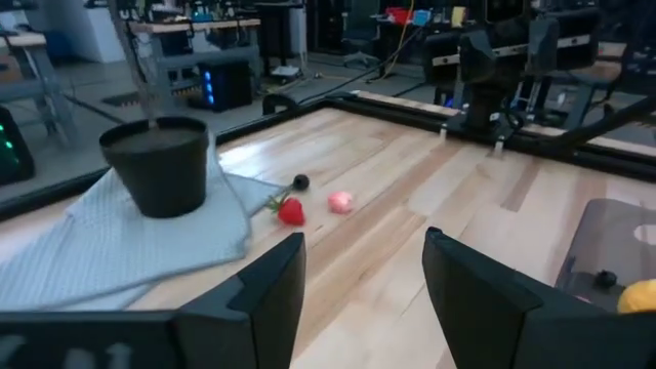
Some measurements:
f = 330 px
1. Is the strawberry @ (285, 206) small enough across to fit a 1 inch opening? (Y/N)
N
2. Depth reading at the blue-grey cloth @ (108, 251) (inches)? No need to be exact. Just the number.
14
